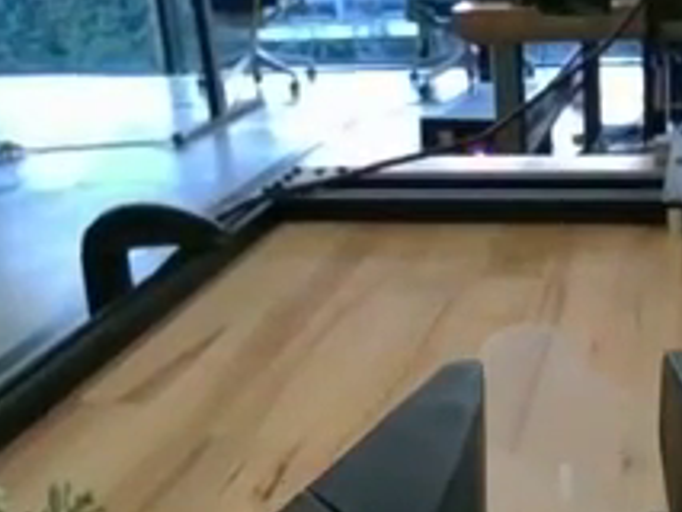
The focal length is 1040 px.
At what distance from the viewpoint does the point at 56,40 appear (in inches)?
191.01

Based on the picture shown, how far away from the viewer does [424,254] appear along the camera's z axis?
0.730 metres

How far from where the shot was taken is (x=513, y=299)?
25.17 inches

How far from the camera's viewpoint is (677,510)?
0.095 metres

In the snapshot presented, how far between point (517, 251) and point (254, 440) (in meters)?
0.280

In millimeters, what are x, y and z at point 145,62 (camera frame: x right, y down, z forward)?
(-850, -869, 4741)

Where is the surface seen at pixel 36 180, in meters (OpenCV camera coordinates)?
(-1.122, -0.288, 4.056)

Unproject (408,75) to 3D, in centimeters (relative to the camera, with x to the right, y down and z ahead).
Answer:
(29.2, -75.5, 429.7)

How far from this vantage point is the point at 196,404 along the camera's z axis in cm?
55.1

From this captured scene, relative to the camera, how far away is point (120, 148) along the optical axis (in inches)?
169.24

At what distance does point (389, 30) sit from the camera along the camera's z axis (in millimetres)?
4256

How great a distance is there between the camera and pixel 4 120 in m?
4.554

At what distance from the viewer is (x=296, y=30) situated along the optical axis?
4.401 metres
